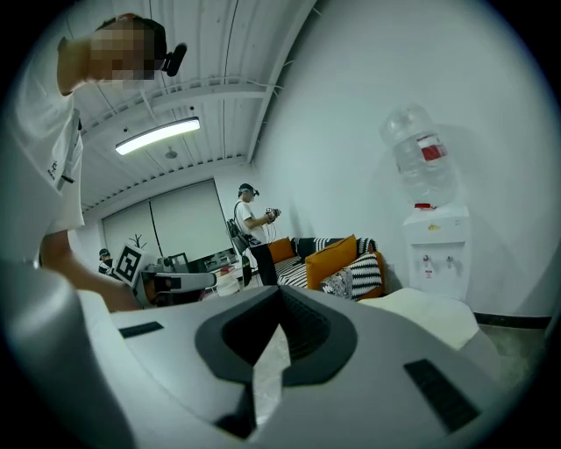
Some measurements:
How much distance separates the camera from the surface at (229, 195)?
~111 in
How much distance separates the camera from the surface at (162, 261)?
~8 in
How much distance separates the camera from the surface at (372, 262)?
~33 in
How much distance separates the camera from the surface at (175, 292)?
~6 in
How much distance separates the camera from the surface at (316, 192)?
~58 in
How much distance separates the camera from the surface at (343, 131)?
~36 in
